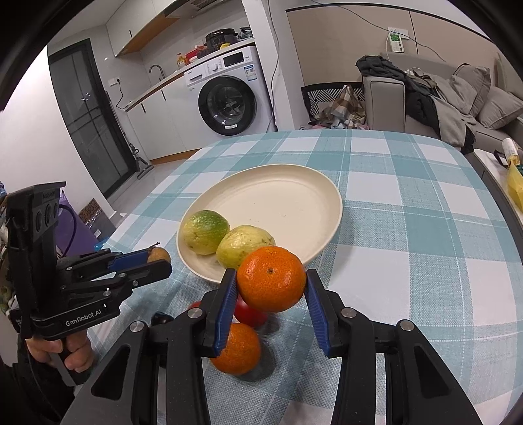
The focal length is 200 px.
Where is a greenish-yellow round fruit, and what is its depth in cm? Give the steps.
Pixel: (206, 228)
Edges: (192, 250), (216, 212)
Size in pixels = sqrt((216 - 192)^2 + (250 - 212)^2) = 45 px
Actual size ≈ 4.8 cm
Distance from the camera = focal length * actual size / size in pixels = 200 * 4.8 / 45 = 21.3 cm
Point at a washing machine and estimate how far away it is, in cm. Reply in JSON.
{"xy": [229, 102], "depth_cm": 139.6}
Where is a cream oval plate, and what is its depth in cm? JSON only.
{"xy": [291, 201], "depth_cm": 25.5}
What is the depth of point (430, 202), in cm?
20.1
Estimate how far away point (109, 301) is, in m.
0.10
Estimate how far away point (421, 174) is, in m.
0.24
